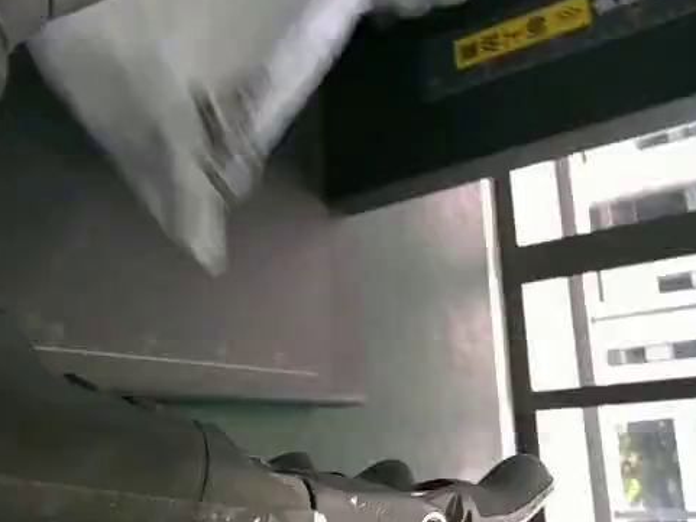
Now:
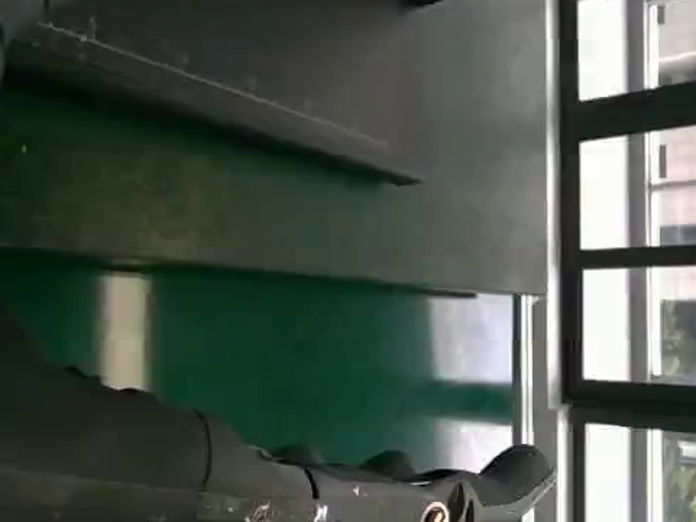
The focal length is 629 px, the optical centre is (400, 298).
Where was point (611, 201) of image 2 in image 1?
[557, 338]
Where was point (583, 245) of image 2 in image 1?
[535, 387]
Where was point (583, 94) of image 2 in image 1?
[521, 240]
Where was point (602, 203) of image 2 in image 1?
[549, 339]
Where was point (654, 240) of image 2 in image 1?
[601, 373]
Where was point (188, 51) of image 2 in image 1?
[62, 323]
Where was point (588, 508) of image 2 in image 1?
out of view
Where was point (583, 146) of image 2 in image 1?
[525, 286]
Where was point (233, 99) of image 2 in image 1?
[123, 366]
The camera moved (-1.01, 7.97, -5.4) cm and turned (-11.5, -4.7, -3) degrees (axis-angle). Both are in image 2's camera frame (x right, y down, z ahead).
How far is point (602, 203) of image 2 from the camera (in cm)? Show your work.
Same point in image 1: (549, 339)
Lens distortion: small
Without the rotation = (549, 339) rotated by (11.5, 4.7, 3) degrees = (607, 221)
Shift in y = 221 − 203 = 18 px
Pixels from centre = 221 − 298 = -77 px
Depth = (focal length × move down − pixels from centre × move ahead) ÷ shift = (629 × 7.97 − (-77) × (-5.4)) ÷ 18 = (5013.13 − 415.8) ÷ 18 = 4597.33 ÷ 18 = 255.4 cm
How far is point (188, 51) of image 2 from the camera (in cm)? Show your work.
Same point in image 1: (62, 323)
Lens distortion: small
Without the rotation = (62, 323) rotated by (11.5, 4.7, 3) degrees = (124, 181)
Shift in y = 181 − 51 = 130 px
Pixels from centre = 181 − 298 = -117 px
Depth = (focal length × move down − pixels from centre × move ahead) ÷ shift = (629 × 7.97 − (-117) × (-5.4)) ÷ 130 = (5013.13 − 631.8) ÷ 130 = 4381.33 ÷ 130 = 33.7 cm
